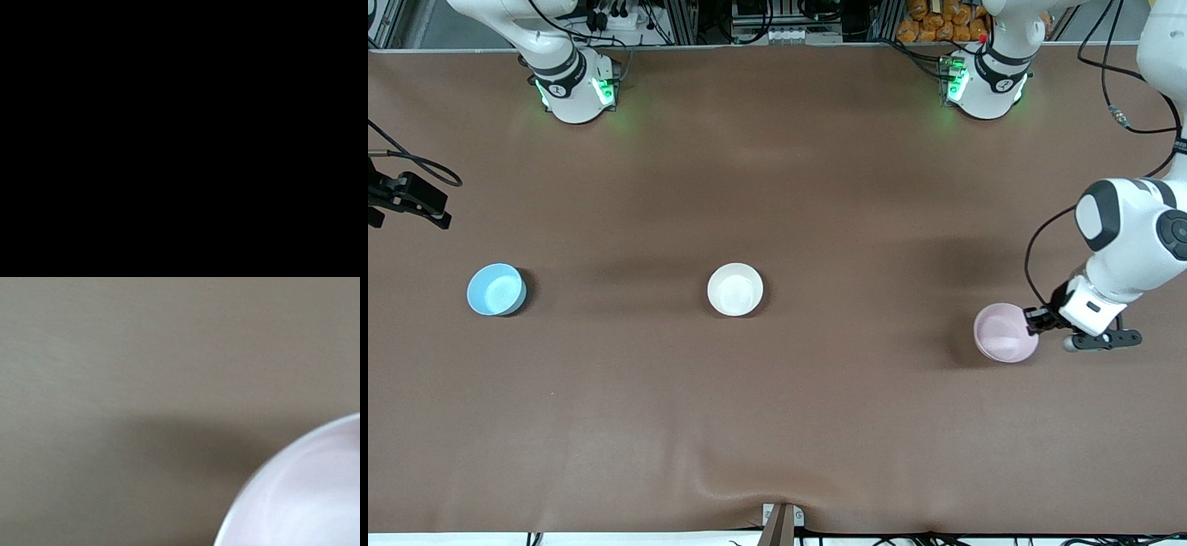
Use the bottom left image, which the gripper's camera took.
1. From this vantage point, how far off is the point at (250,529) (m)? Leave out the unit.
0.186
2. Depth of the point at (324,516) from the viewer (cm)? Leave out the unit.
19.0
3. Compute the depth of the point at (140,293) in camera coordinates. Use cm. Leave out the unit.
25.7
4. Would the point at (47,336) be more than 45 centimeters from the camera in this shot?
No
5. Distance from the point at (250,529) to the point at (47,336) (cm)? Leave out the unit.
13.9
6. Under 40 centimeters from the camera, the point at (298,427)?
Yes
